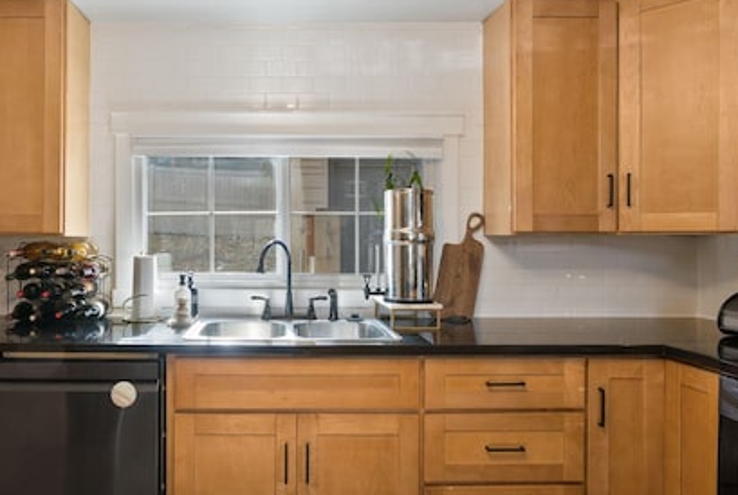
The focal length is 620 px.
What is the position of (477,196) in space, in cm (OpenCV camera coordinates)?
(49, -24, 299)

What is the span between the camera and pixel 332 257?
302cm

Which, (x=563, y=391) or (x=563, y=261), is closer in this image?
(x=563, y=391)

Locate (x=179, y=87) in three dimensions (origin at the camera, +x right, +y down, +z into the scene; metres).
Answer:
(-0.88, -0.75, 2.78)

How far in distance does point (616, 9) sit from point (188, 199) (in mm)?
2027

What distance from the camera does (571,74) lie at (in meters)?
2.66

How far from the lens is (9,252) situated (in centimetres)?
265

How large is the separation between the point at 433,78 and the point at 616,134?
819 millimetres

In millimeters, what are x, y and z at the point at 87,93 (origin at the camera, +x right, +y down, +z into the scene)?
(-1299, -713, 2703)

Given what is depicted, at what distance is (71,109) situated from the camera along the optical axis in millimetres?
2486

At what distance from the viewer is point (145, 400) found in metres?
2.08

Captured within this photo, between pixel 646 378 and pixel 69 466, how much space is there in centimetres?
205

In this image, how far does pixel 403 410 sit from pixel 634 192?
128cm

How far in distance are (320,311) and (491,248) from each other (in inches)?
33.7

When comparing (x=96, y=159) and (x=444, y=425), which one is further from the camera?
(x=96, y=159)

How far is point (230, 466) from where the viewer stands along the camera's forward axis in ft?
7.12

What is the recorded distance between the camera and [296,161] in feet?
9.75

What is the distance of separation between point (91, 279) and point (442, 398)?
4.87 ft

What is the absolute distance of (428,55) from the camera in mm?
2932

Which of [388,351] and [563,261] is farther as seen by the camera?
[563,261]

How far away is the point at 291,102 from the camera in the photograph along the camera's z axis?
285 cm
